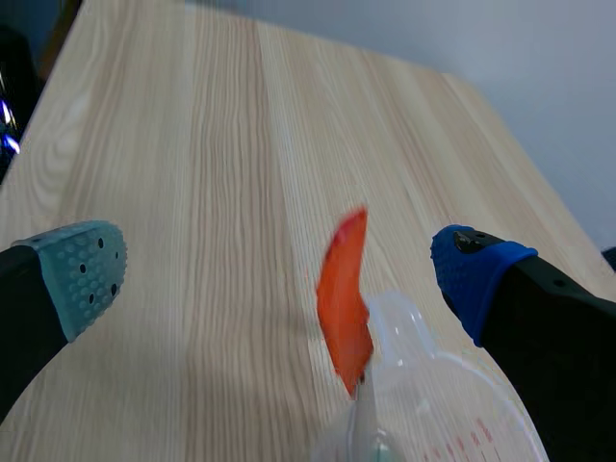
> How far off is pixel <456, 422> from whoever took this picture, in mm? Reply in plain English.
The photo places pixel <456, 422> at a depth of 194 millimeters.
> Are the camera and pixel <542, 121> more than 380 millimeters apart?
yes
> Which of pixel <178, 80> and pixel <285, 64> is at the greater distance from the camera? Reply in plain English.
Between pixel <178, 80> and pixel <285, 64>, the object deeper in the scene is pixel <285, 64>.
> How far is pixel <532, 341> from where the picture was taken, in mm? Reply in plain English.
From the viewpoint of this photo, pixel <532, 341> is 78 millimeters away.
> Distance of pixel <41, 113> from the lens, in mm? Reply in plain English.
The estimated depth of pixel <41, 113> from the camera is 306 millimeters.
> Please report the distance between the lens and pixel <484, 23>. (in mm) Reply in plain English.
Looking through the camera, pixel <484, 23> is about 588 millimeters away.
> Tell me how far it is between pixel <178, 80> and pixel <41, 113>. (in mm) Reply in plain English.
Pixel <178, 80> and pixel <41, 113> sit about 134 millimeters from each other.
